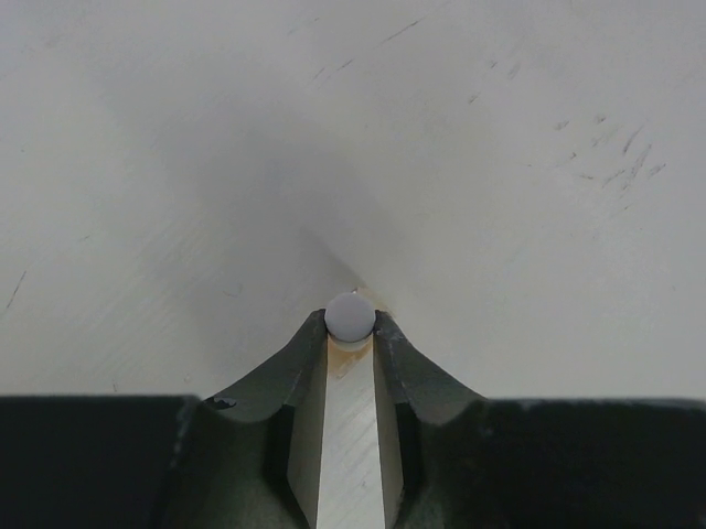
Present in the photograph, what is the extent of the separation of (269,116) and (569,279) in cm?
16.3

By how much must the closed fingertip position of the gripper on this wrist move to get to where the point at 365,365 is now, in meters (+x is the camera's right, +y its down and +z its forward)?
(0.007, 0.026, 0.048)

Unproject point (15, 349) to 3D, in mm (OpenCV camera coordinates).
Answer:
(-142, 33, 179)

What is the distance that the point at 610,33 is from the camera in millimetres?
220

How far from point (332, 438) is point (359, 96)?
0.158 metres

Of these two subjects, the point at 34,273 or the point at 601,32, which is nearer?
the point at 34,273

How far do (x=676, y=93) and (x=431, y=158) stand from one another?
13.8 cm

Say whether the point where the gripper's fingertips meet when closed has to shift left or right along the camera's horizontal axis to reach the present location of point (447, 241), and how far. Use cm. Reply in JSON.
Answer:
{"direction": "right", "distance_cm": 4.6}

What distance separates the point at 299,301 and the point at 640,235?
17.4cm

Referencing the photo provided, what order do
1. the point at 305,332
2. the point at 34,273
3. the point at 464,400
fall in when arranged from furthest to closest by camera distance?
the point at 34,273 → the point at 305,332 → the point at 464,400

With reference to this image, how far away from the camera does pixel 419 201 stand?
0.669ft

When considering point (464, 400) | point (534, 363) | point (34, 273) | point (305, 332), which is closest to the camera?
point (464, 400)

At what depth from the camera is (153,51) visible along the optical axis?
192mm

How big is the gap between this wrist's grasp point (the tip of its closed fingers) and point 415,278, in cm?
6.2

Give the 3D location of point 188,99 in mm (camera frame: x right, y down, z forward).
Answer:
(-75, -77, 193)

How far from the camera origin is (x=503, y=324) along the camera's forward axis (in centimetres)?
20.7

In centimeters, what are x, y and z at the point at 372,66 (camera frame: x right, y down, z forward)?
(0.8, -9.7, 20.4)

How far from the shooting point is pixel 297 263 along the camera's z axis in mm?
196

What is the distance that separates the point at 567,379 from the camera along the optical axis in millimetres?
210

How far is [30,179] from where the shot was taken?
0.600 feet

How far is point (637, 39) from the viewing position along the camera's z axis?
0.221 meters

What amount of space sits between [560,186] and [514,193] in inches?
0.98

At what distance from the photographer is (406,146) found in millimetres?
204

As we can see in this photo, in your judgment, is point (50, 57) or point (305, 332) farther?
point (50, 57)

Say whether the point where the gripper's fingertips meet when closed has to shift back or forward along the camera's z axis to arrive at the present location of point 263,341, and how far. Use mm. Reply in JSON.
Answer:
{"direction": "forward", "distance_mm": 43}

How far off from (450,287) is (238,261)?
9.8 cm
